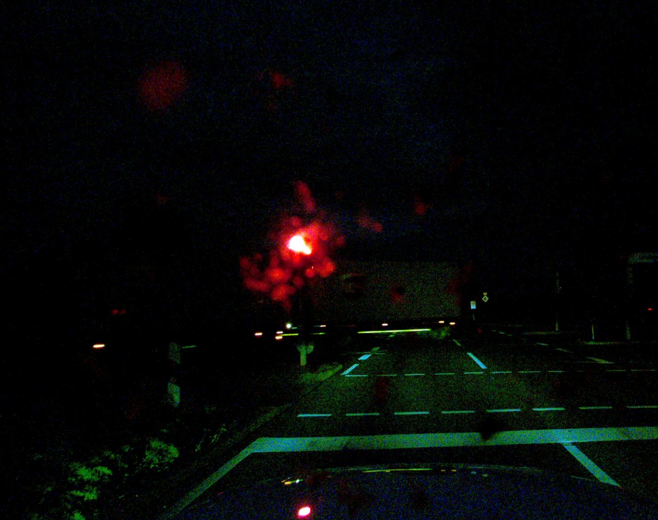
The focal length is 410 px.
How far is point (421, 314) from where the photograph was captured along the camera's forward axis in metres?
19.6

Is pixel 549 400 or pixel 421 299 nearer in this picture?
pixel 549 400

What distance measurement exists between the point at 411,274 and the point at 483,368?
10.3 m

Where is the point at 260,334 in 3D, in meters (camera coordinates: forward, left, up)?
(17.59, 2.78, -3.05)

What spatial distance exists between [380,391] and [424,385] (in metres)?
0.97

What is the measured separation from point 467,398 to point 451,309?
13.8 meters

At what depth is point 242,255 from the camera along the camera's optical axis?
56.9ft

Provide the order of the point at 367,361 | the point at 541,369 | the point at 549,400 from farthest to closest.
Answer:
the point at 367,361 → the point at 541,369 → the point at 549,400

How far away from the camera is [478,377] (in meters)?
8.43

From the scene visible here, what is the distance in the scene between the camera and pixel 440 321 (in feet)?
66.8

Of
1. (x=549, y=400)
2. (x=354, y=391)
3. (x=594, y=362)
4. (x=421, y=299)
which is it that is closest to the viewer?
(x=549, y=400)

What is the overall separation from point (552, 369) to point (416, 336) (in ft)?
49.2

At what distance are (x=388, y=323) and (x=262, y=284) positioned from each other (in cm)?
627

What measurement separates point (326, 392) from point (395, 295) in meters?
12.3

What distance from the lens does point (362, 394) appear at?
7.36 metres

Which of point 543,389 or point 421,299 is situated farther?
point 421,299

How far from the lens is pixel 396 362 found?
11.7 m

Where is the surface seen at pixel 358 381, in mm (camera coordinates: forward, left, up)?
(8804, -605, -2605)

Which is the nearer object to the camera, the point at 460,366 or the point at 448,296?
the point at 460,366

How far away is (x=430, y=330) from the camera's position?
20.1 metres

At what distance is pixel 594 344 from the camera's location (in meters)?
14.7

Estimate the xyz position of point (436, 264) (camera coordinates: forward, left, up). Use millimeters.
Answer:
(20006, -5308, -174)

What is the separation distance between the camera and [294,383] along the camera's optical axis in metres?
8.92
